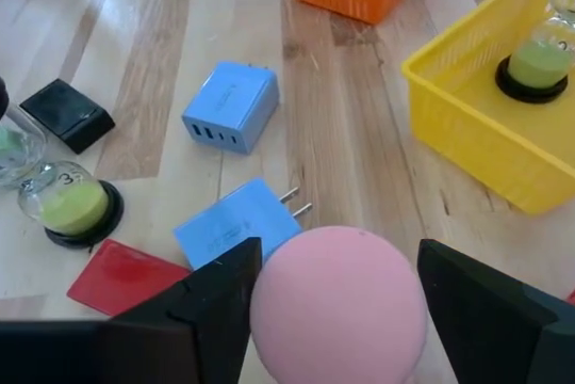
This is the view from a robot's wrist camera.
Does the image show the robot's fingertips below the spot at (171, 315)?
No.

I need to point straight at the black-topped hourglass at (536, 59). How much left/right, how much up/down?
14cm right, then 6cm up.

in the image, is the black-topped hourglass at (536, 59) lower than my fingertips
No.

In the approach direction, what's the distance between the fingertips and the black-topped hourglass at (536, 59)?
About 14cm.

